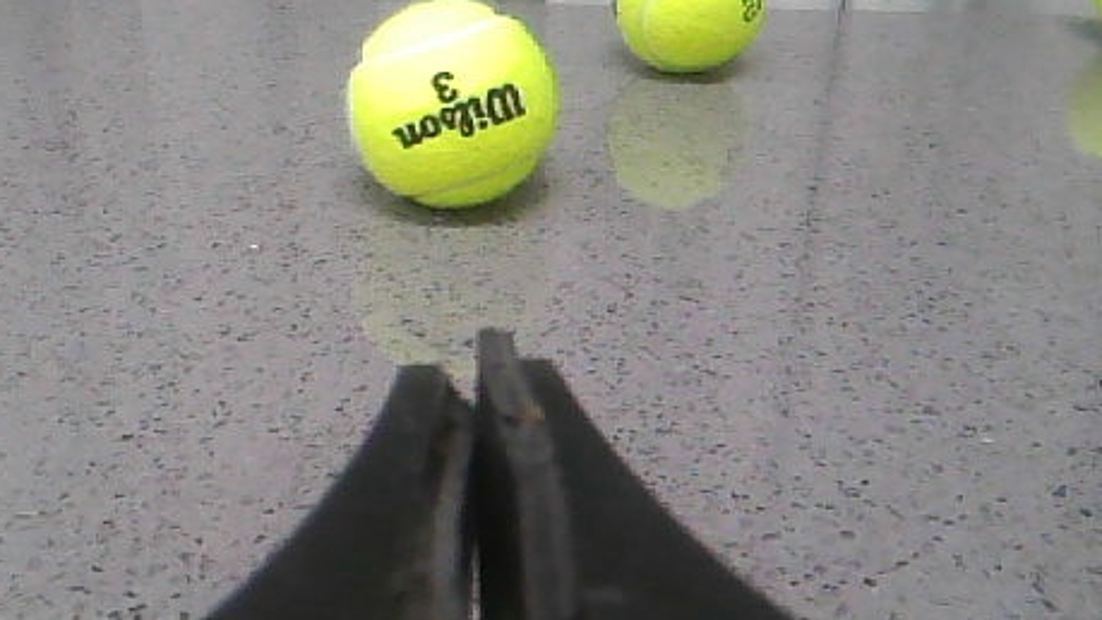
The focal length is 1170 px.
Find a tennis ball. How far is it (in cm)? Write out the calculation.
Position in the image: (454, 87)
Edges: (349, 102), (558, 102)
Apparent size = 558 - 349 = 209 px
Actual size ≈ 6.9 cm
Depth = focal length · actual size / apparent size = 1170 · 6.9 / 209 = 38.6 cm
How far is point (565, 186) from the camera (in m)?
0.425
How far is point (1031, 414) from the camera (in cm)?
29.0
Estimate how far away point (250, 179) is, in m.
0.432
